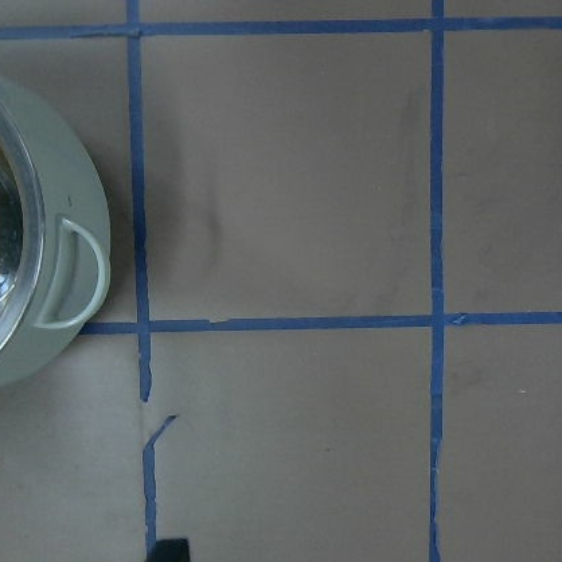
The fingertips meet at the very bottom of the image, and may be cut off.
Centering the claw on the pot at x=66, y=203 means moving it 18.4 cm to the left and 11.0 cm up.
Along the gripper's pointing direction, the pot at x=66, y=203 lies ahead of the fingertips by 25.2 cm.
